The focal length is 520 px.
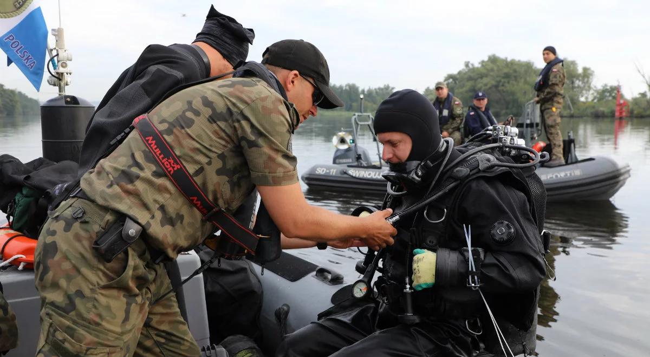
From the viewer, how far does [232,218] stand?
76.1 inches

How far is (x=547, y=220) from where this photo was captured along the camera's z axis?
788 cm

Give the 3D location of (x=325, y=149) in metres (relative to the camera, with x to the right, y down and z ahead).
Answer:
(0.01, -1.20, 21.41)

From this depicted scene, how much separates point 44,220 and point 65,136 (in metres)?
1.53

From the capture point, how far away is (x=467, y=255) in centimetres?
216

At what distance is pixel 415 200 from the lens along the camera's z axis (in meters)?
2.51

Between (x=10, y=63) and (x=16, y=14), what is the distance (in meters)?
0.52

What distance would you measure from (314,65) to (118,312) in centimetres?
120

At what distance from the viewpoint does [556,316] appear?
445 centimetres

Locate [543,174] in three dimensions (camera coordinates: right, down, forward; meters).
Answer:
(3.77, -0.07, 9.02)

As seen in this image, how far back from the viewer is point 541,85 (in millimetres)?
9562

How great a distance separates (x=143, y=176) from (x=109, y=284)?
39 cm

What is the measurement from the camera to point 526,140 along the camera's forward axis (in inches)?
424

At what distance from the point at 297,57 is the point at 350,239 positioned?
2.71 feet

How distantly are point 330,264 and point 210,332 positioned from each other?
235 centimetres

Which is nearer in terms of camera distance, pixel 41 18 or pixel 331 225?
pixel 331 225

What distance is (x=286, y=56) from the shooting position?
2141 millimetres

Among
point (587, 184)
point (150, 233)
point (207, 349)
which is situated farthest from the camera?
point (587, 184)

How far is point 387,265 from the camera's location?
252cm

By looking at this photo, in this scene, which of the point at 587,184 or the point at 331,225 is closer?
the point at 331,225

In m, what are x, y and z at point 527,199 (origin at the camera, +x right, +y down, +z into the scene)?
(0.89, 0.09, 2.30)

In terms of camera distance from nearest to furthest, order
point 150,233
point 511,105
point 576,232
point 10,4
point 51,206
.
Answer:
point 150,233, point 51,206, point 10,4, point 576,232, point 511,105

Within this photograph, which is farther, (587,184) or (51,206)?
(587,184)
